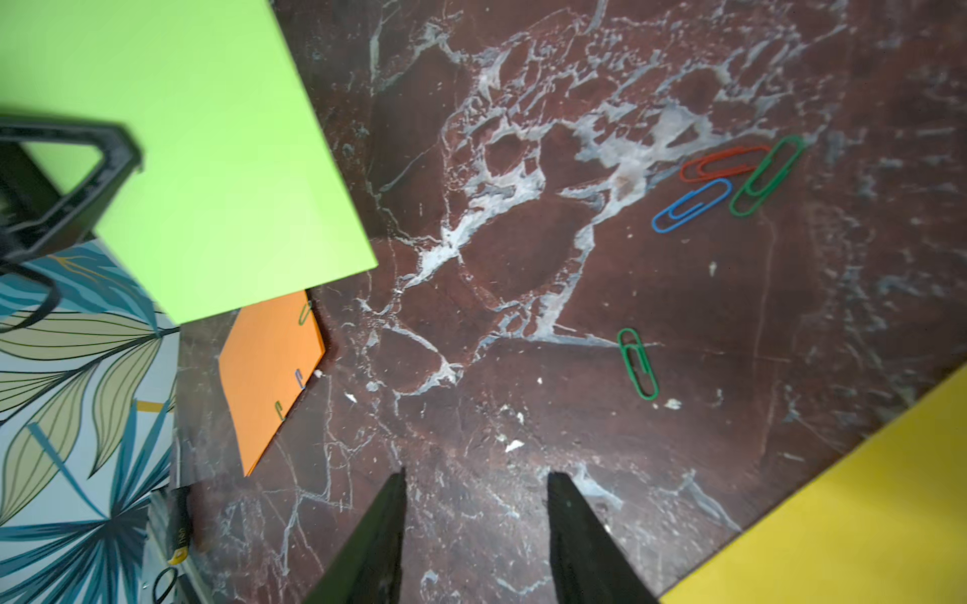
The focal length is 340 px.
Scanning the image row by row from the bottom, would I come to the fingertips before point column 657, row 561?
no
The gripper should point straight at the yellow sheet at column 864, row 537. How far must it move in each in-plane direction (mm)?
117 mm to the right, then 19 mm down
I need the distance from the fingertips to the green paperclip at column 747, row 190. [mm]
about 131 mm
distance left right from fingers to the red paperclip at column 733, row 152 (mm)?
94 mm to the right
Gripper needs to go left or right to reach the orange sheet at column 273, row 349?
left
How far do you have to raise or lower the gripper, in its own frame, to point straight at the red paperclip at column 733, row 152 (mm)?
77 mm up
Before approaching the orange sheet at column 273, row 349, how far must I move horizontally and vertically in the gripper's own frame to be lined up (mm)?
202 mm to the left, then 105 mm down
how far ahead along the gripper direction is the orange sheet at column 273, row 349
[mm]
about 216 mm
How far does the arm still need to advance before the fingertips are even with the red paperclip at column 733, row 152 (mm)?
about 72 mm
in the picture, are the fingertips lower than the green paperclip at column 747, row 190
yes
